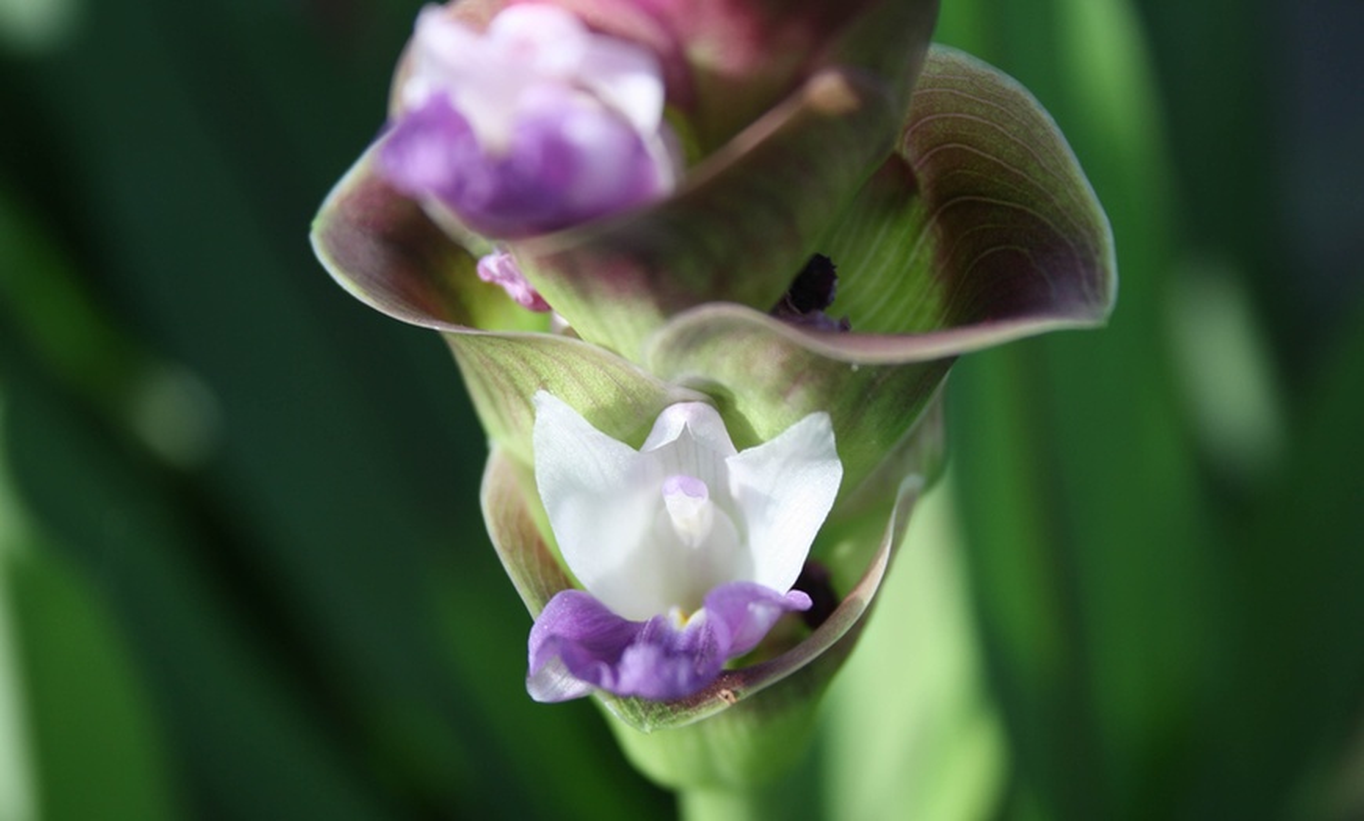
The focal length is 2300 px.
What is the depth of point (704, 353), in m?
0.158
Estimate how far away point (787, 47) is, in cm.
15.3
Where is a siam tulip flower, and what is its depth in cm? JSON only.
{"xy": [671, 546], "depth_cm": 16.9}
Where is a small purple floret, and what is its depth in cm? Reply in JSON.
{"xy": [527, 169], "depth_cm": 14.3}
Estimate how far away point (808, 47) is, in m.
0.153
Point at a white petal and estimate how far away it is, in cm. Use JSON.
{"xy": [598, 506], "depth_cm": 16.7}
